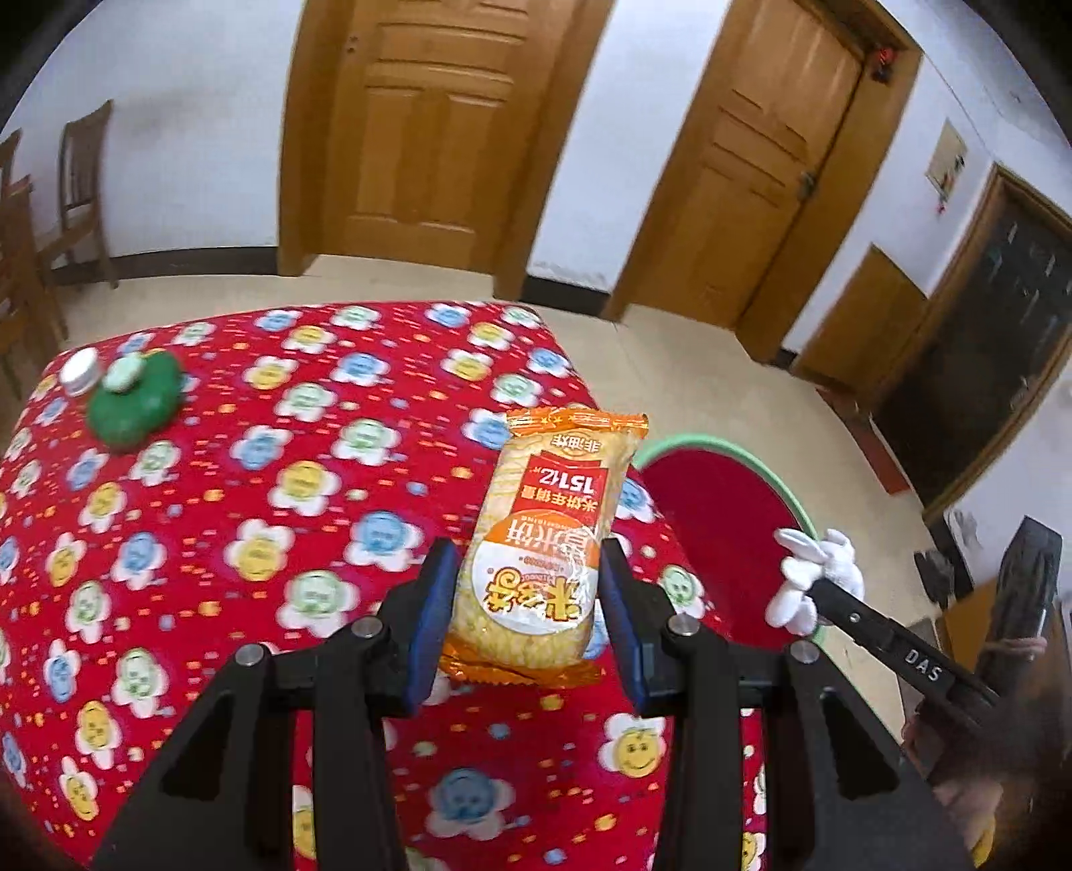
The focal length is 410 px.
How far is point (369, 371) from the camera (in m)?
0.294
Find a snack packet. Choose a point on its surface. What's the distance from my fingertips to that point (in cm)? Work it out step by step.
Where the fingertips would meet: pixel (531, 550), depth ≈ 13.1 cm
Snack packet: pixel (526, 579), depth ≈ 10.5 cm
Ahead = object depth - fingertip depth = 10.5 - 13.1 = -2.6 cm
Right of the fingertips ≈ -0.1 cm
Down from the fingertips ≈ 0.1 cm
Total distance = √(ahead² + right² + down²) = √((-2.6)² + (-0.1)² + 0.1²) = 2.6 cm
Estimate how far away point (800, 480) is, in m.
1.305
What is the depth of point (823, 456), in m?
1.476
